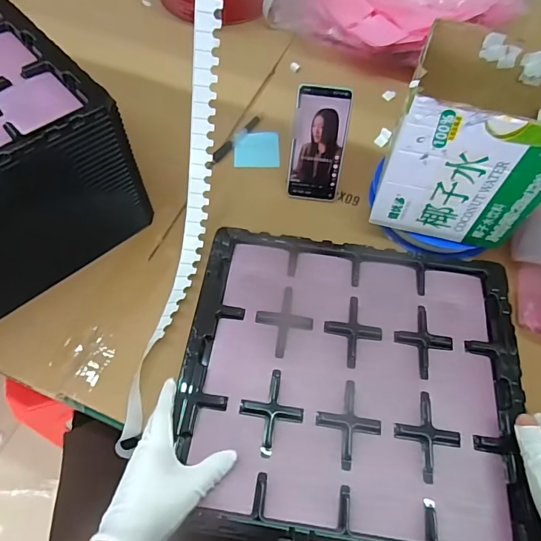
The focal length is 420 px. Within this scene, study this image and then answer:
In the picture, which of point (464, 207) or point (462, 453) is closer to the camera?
point (462, 453)

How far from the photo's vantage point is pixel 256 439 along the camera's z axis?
1.436 ft

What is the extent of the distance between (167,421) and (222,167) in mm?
421

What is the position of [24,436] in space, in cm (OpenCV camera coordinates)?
(-69.2, 46.8, 118.7)

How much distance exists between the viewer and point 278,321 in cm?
50.2

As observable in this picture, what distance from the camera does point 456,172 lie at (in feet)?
1.597

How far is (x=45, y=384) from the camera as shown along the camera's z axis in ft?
1.693

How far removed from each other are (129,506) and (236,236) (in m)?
0.319

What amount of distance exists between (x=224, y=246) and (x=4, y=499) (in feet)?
3.536

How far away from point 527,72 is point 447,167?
0.153 metres

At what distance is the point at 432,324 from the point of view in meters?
0.500

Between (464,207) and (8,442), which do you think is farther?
(8,442)

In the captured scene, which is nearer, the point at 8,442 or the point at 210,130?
the point at 210,130

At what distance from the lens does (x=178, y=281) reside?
0.584 metres

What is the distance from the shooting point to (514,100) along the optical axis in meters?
0.531

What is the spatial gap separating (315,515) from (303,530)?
18 mm

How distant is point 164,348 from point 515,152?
458 mm

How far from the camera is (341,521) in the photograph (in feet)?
1.310

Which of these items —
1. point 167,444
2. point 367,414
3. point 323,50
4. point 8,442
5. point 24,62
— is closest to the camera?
point 167,444

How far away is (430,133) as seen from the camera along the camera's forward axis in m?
0.451

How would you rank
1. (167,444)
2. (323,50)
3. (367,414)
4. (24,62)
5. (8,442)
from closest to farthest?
1. (167,444)
2. (367,414)
3. (24,62)
4. (323,50)
5. (8,442)

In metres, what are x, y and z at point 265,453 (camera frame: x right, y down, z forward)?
(-0.005, 0.188, 0.432)

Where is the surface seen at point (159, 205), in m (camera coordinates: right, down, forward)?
(-0.171, -0.100, 0.652)
